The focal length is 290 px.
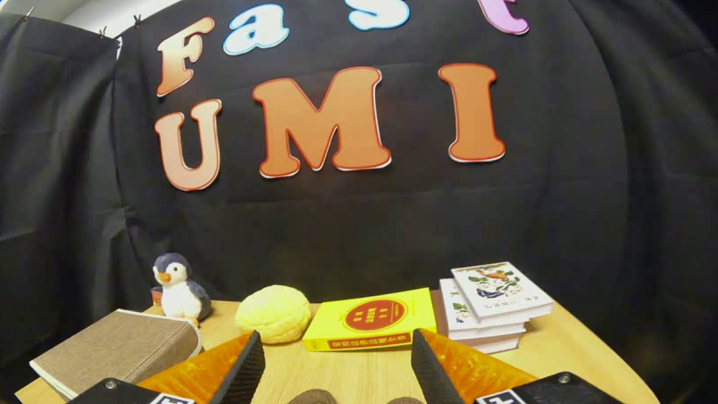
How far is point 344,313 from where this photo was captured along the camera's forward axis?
0.60 m

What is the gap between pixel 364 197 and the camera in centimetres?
78.9

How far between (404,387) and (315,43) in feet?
3.21

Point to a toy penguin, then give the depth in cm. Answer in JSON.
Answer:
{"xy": [180, 288], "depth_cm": 60.8}

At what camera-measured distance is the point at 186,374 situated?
0.270 ft

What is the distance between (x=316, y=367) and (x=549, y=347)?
458mm

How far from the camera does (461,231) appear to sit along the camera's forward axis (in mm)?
772

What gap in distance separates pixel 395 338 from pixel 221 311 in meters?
0.50

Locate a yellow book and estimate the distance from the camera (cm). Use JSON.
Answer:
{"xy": [372, 318], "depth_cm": 55.7}

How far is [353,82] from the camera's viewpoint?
744 millimetres

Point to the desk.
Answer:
[587, 365]

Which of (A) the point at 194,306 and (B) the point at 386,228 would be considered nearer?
(A) the point at 194,306

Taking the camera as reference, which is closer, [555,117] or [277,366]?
[277,366]

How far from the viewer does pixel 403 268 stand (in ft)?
2.61

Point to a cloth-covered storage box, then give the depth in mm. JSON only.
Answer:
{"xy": [117, 349], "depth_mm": 259}

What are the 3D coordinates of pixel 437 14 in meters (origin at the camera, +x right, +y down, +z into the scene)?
(0.246, -0.652, 0.691)

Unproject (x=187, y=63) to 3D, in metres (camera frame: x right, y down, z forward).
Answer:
(-0.608, -0.587, 0.816)

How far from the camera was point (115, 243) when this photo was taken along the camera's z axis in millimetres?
824

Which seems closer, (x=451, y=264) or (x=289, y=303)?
(x=289, y=303)

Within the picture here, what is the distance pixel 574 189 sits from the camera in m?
0.72

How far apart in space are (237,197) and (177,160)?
11.60 inches
